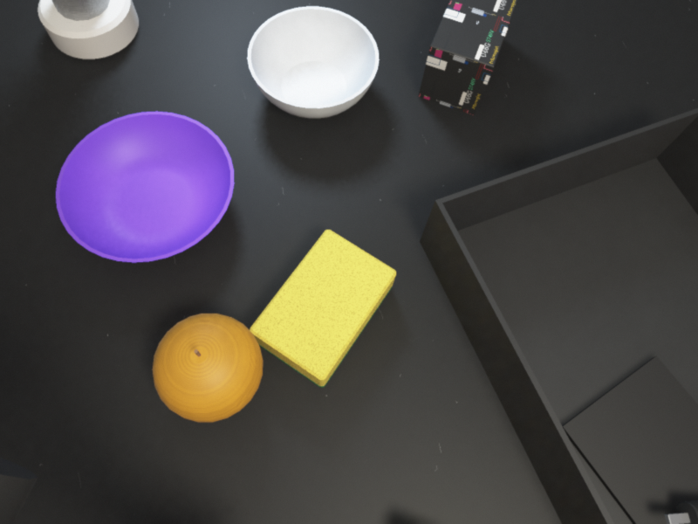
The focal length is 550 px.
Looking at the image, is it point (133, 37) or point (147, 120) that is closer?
point (147, 120)

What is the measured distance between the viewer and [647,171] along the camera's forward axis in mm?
536

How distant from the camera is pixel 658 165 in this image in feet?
1.770

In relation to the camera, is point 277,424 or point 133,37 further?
point 133,37

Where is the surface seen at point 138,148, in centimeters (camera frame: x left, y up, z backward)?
(19.4, 10.5, -50.8)

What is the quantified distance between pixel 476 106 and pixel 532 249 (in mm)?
154

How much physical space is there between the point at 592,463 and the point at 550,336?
4.01 inches

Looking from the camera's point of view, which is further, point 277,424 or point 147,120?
point 147,120

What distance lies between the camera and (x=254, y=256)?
1.592 ft

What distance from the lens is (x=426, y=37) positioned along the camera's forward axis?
594mm

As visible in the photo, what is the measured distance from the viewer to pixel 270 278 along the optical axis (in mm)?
478

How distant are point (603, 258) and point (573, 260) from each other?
2.8cm

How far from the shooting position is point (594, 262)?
1.624 feet

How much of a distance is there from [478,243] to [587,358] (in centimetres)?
13.2

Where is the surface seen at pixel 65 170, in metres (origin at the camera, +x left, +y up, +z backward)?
(0.241, 0.078, -0.472)

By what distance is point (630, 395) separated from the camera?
0.444 metres

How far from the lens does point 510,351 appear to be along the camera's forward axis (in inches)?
15.47
